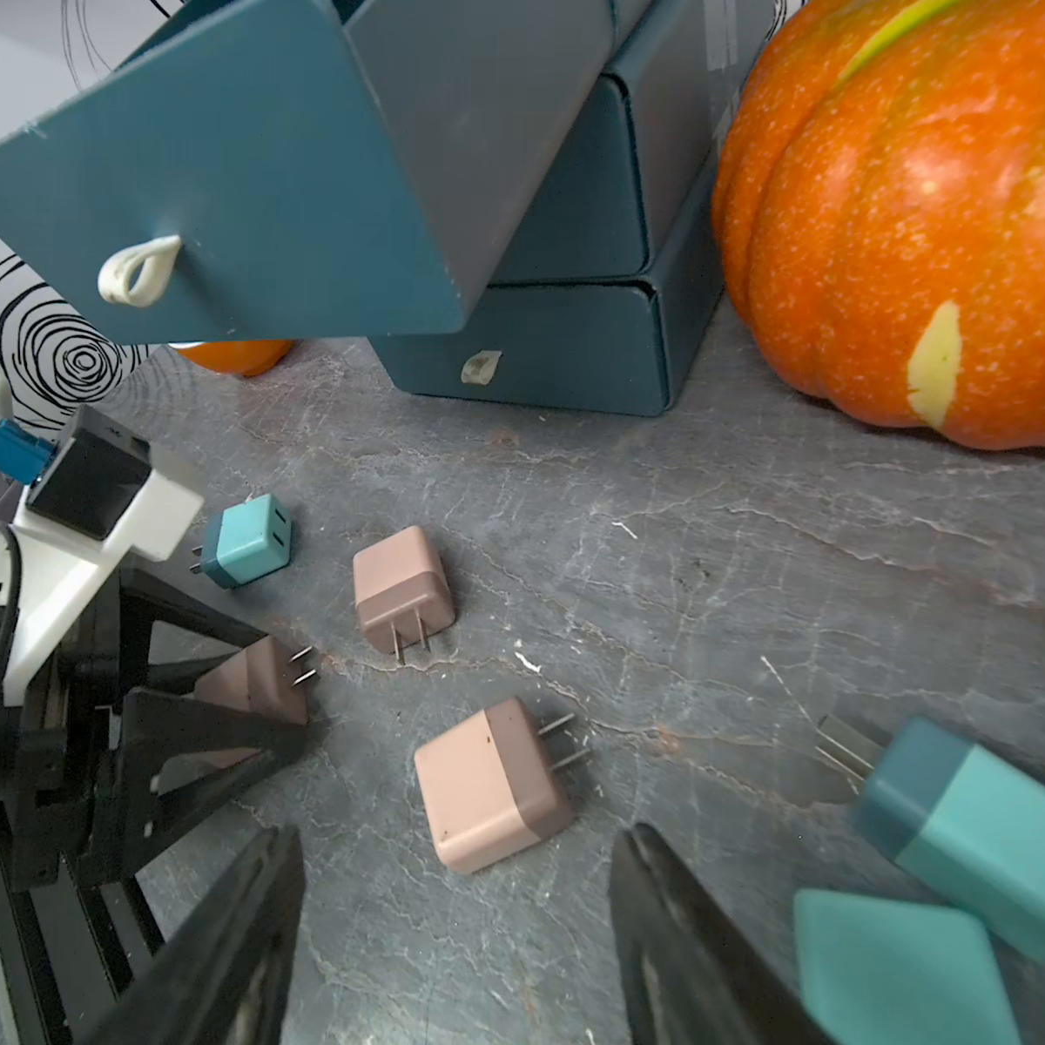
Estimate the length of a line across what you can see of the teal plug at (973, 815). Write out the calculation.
Physical size ≈ 3.7 cm
Edge pixels: (928, 885), (1007, 763)
Size in the image = √((1007 - 928)² + (885 - 763)²) = 145 px
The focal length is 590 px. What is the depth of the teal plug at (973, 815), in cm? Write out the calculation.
Distance from the camera = focal length · physical size / size in the image = 590 · 3.7 / 145 = 15.1 cm
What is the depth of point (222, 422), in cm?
48.1
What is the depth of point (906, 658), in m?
0.198
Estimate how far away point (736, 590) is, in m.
0.234
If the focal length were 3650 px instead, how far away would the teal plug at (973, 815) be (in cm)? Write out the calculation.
Distance from the camera = focal length · physical size / size in the image = 3650 · 3.7 / 145 = 93.1 cm
